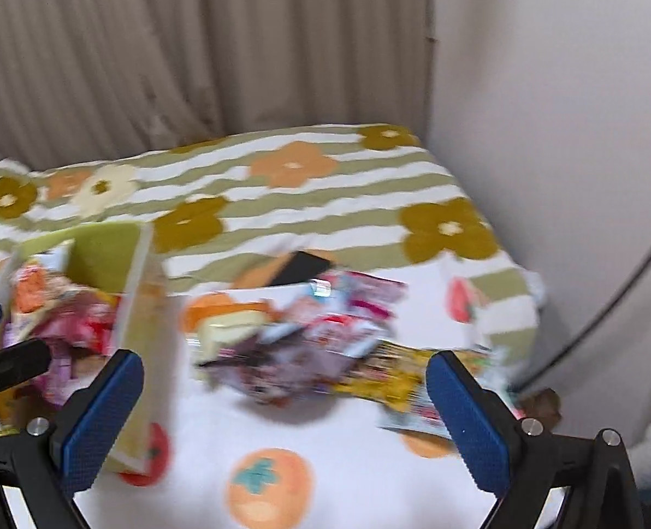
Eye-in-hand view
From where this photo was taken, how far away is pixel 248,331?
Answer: approximately 35.3 centimetres
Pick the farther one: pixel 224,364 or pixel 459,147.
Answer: pixel 459,147
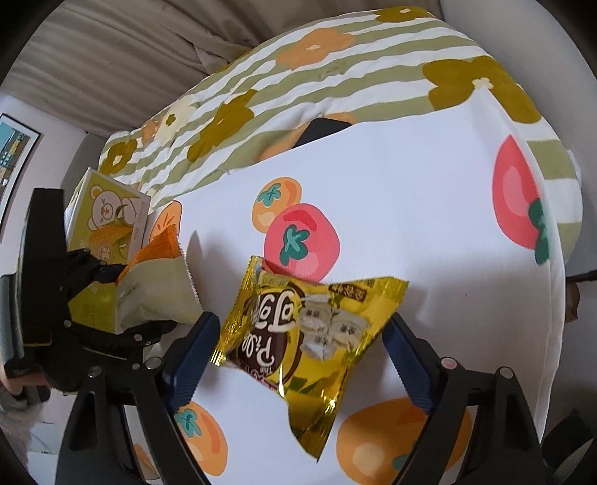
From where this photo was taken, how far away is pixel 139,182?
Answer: approximately 79.5 centimetres
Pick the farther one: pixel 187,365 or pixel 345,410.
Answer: pixel 345,410
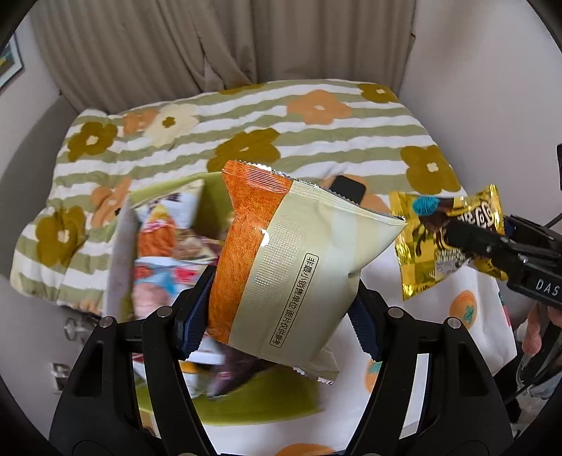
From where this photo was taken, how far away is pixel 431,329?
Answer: approximately 6.1 centimetres
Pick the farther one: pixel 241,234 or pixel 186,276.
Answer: pixel 186,276
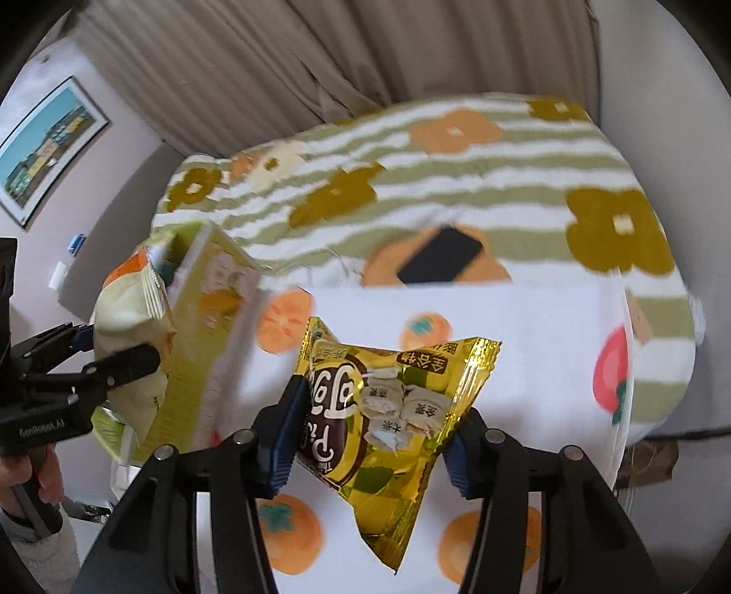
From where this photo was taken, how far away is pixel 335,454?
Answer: approximately 9.1 centimetres
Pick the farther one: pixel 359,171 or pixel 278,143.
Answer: pixel 278,143
